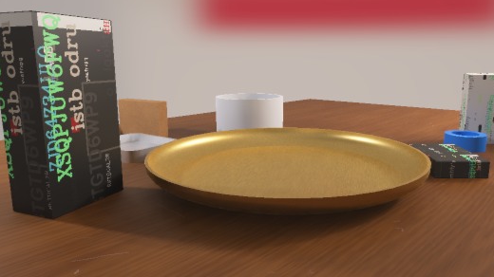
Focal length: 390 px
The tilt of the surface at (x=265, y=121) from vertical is 0°.
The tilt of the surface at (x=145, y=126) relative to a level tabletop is 90°.
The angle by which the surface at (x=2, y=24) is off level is 90°.
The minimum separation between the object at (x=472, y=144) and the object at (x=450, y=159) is 3.8 cm.
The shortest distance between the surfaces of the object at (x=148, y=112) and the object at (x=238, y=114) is 7.6 cm.
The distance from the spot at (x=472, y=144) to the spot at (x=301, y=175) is 23.8 cm.
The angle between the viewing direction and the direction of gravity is 78°.
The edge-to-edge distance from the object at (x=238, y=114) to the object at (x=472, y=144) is 22.8 cm.
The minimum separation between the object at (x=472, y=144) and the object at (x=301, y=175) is 10.2 cm.
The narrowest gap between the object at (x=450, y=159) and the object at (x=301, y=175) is 1.1 cm.
